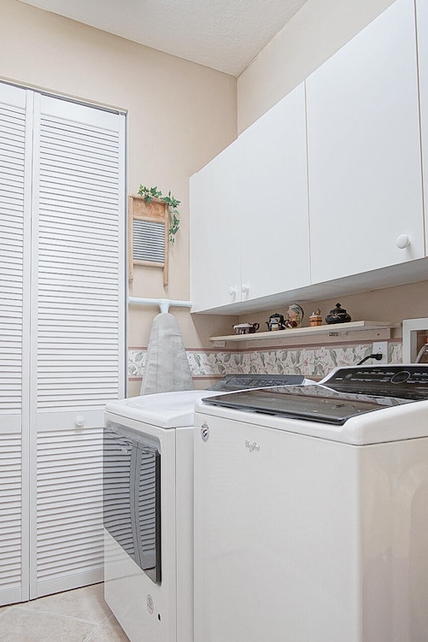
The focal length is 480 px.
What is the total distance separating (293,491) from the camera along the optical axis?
1059 mm

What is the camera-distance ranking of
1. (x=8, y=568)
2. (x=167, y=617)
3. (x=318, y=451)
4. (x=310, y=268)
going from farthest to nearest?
(x=8, y=568)
(x=310, y=268)
(x=167, y=617)
(x=318, y=451)

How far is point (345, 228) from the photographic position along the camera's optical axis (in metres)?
1.60

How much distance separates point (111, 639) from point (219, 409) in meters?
1.18

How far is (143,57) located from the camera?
2714 mm

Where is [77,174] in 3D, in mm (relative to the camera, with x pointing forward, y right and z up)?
(2466, -688, 732)

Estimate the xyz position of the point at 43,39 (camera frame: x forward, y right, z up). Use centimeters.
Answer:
(243, -84, 137)

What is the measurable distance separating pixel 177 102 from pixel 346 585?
2623mm

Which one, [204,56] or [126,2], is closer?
[126,2]

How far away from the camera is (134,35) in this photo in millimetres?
2628

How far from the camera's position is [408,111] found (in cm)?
138

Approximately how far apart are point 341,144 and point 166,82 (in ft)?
5.04

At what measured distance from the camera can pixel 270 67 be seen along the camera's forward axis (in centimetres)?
268

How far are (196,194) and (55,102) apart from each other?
825mm

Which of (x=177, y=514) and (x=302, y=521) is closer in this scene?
(x=302, y=521)

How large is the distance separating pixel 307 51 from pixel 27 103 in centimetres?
136

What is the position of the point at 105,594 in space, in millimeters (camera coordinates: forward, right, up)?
(2038, -473, -1191)

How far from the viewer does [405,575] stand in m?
0.93

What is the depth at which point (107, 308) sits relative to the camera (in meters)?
2.49

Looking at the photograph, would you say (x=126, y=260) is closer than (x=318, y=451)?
No

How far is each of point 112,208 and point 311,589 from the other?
6.82 ft

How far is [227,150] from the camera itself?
7.77 feet

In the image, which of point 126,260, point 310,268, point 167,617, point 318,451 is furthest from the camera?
point 126,260
